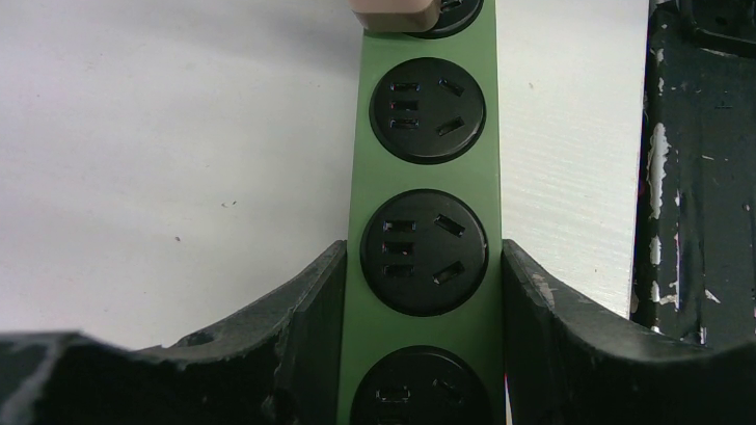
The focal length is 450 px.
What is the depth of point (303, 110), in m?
0.20
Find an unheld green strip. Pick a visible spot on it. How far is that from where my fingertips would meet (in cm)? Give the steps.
Where the fingertips would meet: at (425, 249), depth ≈ 14.9 cm
Unheld green strip: at (380, 331), depth ≈ 12.3 cm
Ahead = object depth - fingertip depth = 12.3 - 14.9 = -2.6 cm
Right of the fingertips ≈ -1.2 cm
Down from the fingertips ≈ 1.9 cm
Total distance = √(ahead² + right² + down²) = √((-2.6)² + (-1.2)² + 1.9²) = 3.4 cm
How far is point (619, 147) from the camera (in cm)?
19.6
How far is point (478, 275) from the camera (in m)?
0.12
